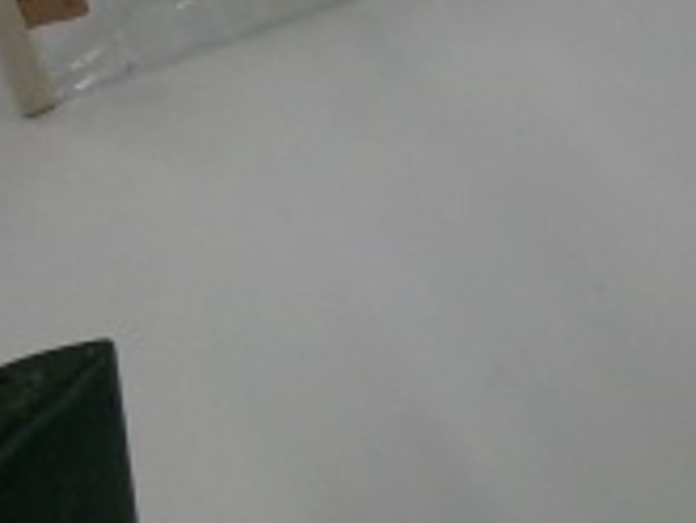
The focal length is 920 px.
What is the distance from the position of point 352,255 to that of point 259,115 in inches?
2.39

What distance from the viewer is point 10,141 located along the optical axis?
11.71 inches

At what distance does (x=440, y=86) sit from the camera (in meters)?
0.290

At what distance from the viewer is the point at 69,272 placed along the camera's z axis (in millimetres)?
267

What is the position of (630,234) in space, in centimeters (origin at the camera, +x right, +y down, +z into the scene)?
(8.0, -0.8, 25.1)

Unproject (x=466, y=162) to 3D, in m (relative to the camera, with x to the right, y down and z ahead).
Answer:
(0.036, -0.029, 0.272)

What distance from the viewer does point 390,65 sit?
29.8cm

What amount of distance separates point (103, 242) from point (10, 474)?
205mm

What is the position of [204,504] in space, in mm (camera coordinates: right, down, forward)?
(-33, 58, 223)

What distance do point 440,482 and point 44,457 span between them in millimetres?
154

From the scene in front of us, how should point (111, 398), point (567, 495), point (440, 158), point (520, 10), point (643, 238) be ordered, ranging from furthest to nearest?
point (520, 10) → point (440, 158) → point (643, 238) → point (567, 495) → point (111, 398)

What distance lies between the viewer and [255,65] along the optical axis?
30.5 centimetres

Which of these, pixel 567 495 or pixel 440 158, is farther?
pixel 440 158

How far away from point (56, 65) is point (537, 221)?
163 mm

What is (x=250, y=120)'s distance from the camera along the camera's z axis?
0.292 m

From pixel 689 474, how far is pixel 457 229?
93 mm

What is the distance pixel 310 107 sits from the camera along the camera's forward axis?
0.292 metres

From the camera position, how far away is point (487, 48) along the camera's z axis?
29.7 centimetres

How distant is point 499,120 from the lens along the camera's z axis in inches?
11.03

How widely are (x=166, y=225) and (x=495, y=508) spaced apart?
12.4 centimetres

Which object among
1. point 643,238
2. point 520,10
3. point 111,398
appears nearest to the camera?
point 111,398

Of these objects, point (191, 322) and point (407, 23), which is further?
point (407, 23)
